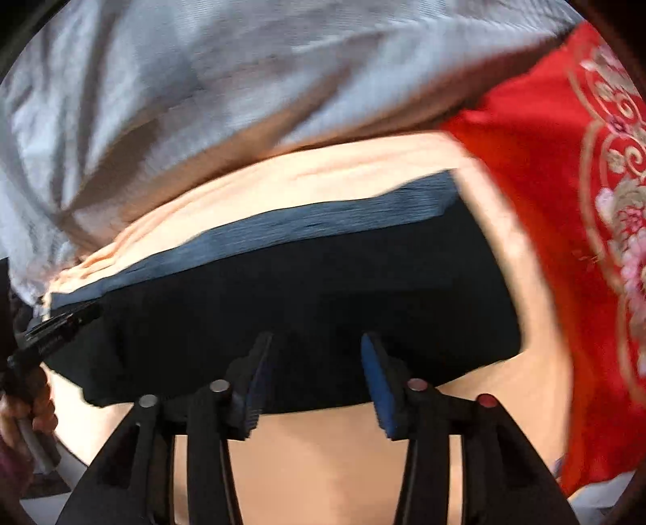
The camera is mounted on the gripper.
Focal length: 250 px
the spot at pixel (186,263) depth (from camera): 23.4 cm.
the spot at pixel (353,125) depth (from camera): 21.1 cm.
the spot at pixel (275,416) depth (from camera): 16.7 cm.
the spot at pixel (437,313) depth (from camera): 16.0 cm.
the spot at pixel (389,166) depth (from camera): 20.5 cm.
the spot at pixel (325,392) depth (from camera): 16.3 cm.
